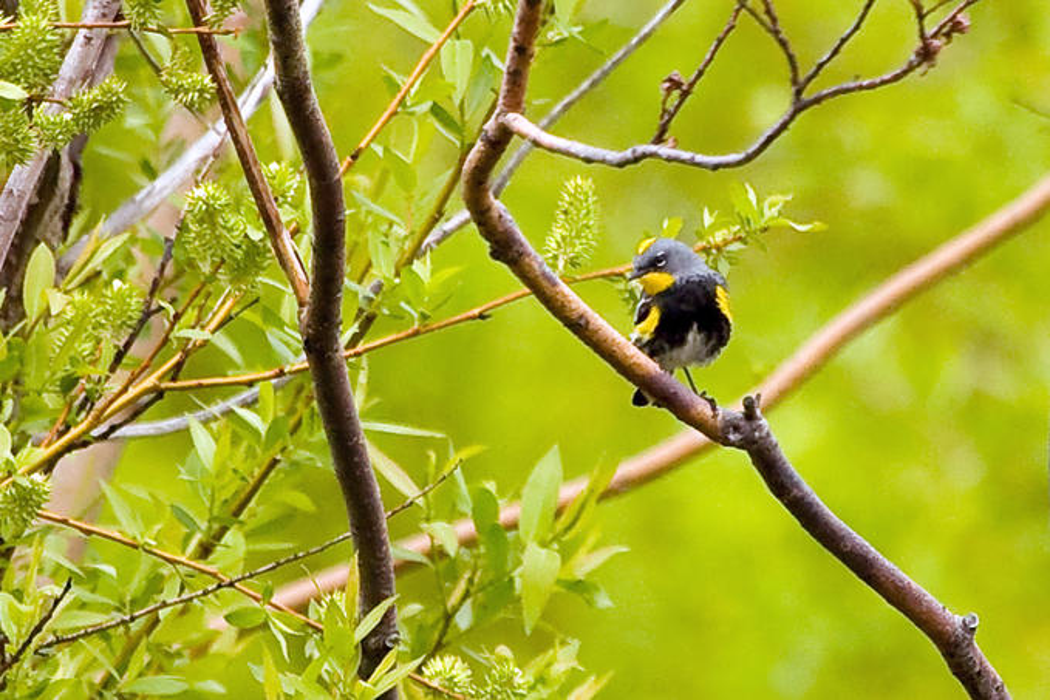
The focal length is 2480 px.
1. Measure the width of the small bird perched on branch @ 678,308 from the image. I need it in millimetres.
60 mm.
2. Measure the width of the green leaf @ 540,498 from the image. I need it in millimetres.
20 mm.
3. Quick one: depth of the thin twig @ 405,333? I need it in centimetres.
124.6 cm.
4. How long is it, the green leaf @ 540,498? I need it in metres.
0.053 m.
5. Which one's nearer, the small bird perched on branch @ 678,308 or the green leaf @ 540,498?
The green leaf.
